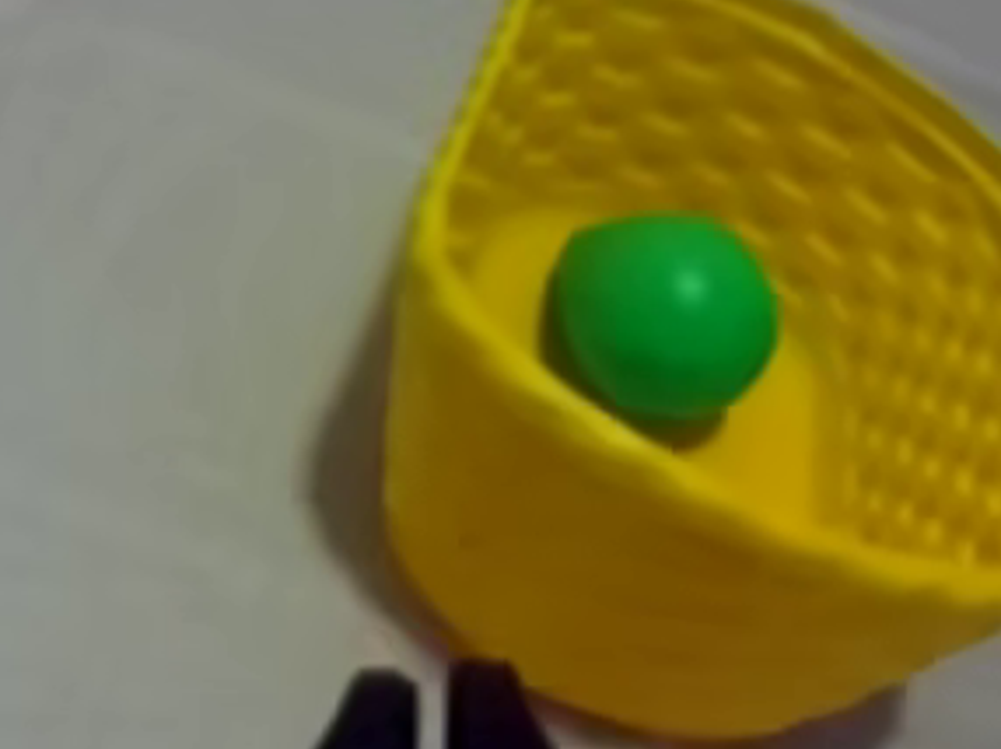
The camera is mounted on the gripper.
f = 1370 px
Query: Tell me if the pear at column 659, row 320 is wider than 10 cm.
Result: no
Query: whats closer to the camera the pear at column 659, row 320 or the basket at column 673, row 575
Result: the basket
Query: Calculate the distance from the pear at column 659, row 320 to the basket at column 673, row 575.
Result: 11.1 cm
